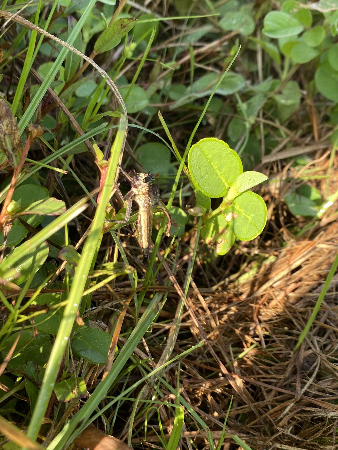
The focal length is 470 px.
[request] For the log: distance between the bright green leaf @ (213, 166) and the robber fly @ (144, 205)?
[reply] 20mm.
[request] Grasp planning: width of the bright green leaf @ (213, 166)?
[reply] 13mm.
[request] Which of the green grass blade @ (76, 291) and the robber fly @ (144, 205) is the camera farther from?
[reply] The robber fly.
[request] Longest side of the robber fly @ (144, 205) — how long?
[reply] 21mm.
